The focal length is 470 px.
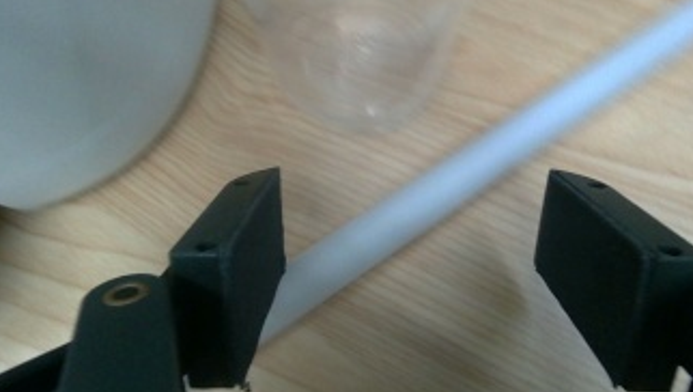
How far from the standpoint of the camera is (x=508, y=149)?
12.0 centimetres

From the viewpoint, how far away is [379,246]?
114mm

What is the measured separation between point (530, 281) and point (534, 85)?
0.188 feet

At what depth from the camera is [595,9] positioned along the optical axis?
14.2 cm

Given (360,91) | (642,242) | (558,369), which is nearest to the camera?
(642,242)

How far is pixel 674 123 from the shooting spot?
127 mm

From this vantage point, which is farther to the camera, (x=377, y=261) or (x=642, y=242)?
(x=377, y=261)

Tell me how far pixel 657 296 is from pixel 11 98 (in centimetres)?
11.0

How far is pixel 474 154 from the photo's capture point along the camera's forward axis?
4.73 inches

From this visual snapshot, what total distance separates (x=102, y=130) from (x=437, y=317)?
0.287ft

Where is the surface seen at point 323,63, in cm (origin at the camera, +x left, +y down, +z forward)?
(0.6, -3.8, 13.2)

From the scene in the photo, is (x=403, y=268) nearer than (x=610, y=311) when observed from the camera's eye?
No

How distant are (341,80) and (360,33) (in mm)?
22

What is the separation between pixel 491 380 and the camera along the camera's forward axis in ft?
0.342

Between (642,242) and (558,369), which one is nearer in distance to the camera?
(642,242)

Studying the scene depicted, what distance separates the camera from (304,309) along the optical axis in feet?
0.360

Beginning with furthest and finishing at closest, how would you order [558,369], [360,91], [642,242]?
[360,91]
[558,369]
[642,242]

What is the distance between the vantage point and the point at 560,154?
124mm

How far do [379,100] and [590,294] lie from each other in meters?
0.071

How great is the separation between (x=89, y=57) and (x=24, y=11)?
0.016 meters

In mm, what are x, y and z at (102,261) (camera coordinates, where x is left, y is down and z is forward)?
(59, 16, 117)

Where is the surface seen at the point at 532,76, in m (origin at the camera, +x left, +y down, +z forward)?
(-0.054, -0.035, 0.133)

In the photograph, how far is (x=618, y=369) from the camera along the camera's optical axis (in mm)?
70
